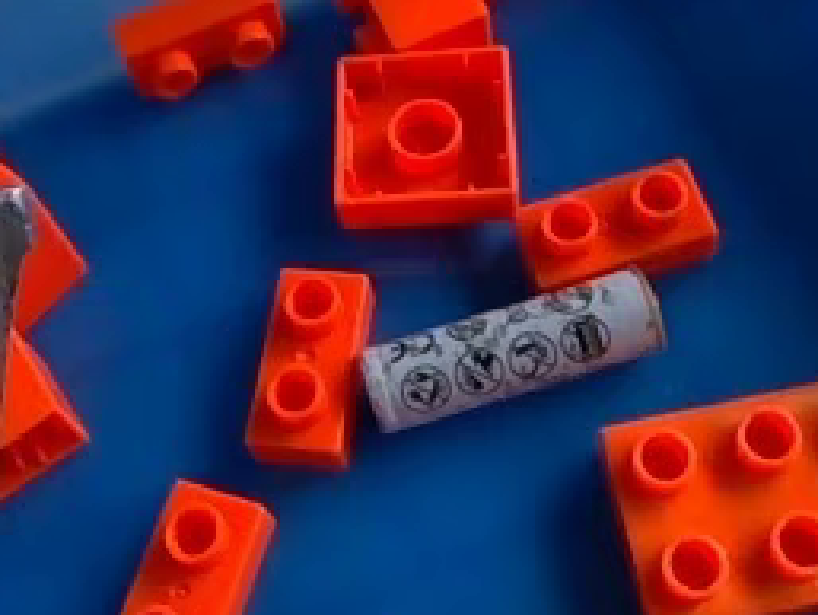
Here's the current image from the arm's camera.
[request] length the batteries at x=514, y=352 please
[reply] around 5cm
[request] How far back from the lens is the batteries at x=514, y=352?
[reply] Roughly 19cm.
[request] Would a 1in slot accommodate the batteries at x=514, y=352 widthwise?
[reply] Yes.
